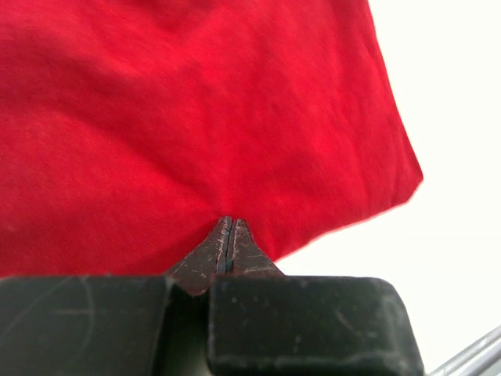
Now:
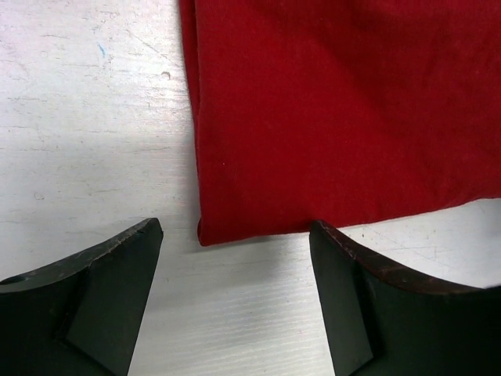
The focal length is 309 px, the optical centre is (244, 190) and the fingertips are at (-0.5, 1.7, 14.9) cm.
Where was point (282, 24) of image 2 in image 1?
[10, 104]
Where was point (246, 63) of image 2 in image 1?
out of view
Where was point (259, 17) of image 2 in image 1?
out of view
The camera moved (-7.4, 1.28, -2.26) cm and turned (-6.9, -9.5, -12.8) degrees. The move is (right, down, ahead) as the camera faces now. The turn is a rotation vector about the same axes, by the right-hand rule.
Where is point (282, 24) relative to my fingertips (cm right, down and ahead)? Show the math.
Same point in image 1: (10, 104)
Lens distortion: small
Corrected for the turn = (10, 104) rotated by (6.9, 9.5, 12.8) degrees = (100, 31)
Parallax in x = 100 - 282 = -182 px
Pixels from centre = 100 - 244 = -144 px
Depth = (focal length · move right - pixels from centre · move ahead) / parallax = (309 · (-7.4) - (-144) · (-2.26)) / (-182) = (-2286.6 - 325.44) / (-182) = -2612.04 / (-182) = 14.4 cm
Right of the camera = (x - centre x) · depth / focal length = (282 - 244) · 14.4 / 309 = 1.8 cm
Down from the camera = (y - centre y) · depth / focal length = (24 - 190) · 14.4 / 309 = -7.7 cm
From the fingertips = (right, down, depth) - fingertips = (1.8, -7.7, 14.4) - (-0.5, 1.7, 14.9) = (2.3, -9.4, -0.5) cm
Would the fingertips close on that exact spot? no
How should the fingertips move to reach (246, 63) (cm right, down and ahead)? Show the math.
Same point in image 1: out of view, so can't triangulate
Depth ≈ 14.8 cm
Right of the camera = (x - centre x) · depth / focal length = (246 - 244) · 14.8 / 309 = 0.1 cm
Down from the camera = (y - centre y) · depth / focal length = (63 - 190) · 14.8 / 309 = -6.1 cm
From the fingertips = (right, down, depth) - fingertips = (0.1, -6.1, 14.8) - (-0.5, 1.7, 14.9) = (0.6, -7.8, -0.1) cm
Would the fingertips close on that exact spot? no
